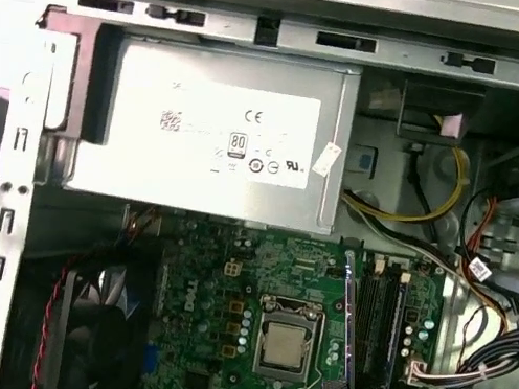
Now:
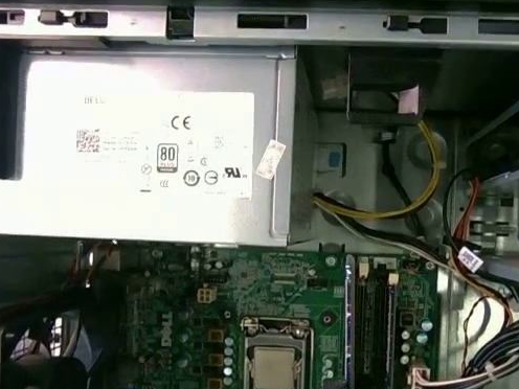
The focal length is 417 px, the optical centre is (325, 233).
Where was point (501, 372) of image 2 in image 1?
[492, 373]
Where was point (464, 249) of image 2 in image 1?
[476, 259]
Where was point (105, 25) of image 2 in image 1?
[202, 24]
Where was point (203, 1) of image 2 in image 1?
[290, 17]
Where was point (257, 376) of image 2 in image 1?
[268, 349]
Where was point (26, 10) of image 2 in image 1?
[136, 3]
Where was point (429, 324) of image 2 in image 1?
[431, 324]
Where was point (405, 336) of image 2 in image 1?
[408, 331]
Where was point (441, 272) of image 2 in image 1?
[448, 278]
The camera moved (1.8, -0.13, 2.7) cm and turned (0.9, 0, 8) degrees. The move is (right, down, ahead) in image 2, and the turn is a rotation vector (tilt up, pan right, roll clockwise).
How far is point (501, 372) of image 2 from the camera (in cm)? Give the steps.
Match in image 1: (492, 373)
Lens distortion: small
With the camera's turn undone = (492, 373) rotated by (-0.9, 0, -8) degrees = (511, 356)
Disparity in y = 356 - 372 = -16 px
Pixels from centre = 356 - 233 = 123 px
Depth = (focal length * move down - pixels from centre * move ahead) / disparity = (417 * (-0.13) - 123 * 2.7) / (-16) = (-54.21 - 332.1) / (-16) = -386.31 / (-16) = 24.1 cm
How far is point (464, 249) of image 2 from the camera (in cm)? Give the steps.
Match in image 1: (476, 259)
Lens distortion: small
With the camera's turn undone = (476, 259) rotated by (-0.9, 0, -8) degrees = (479, 244)
Disparity in x = 479 - 464 = 15 px
Pixels from centre = 479 - 325 = 154 px
Depth = (focal length * move right - pixels from centre * move ahead) / disparity = (417 * 1.8 - 154 * 2.7) / 15 = (750.6 - 415.8) / 15 = 334.8 / 15 = 22.3 cm
